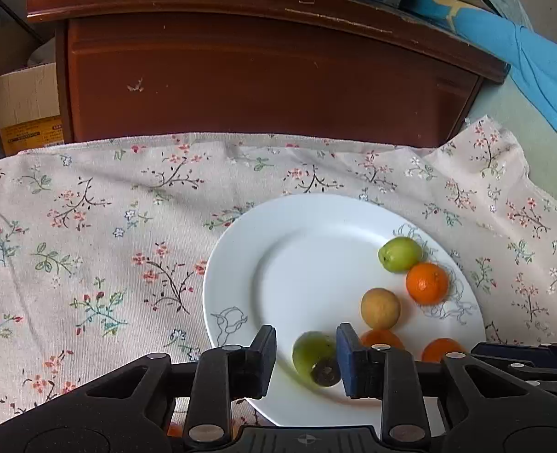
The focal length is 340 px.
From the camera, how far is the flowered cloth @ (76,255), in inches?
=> 8.4 inches
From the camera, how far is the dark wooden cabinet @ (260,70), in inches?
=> 11.1 inches
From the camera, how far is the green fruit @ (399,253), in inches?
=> 9.5 inches
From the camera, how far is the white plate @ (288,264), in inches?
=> 9.4 inches
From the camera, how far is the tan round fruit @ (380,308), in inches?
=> 8.0 inches
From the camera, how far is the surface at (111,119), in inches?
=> 10.8 inches
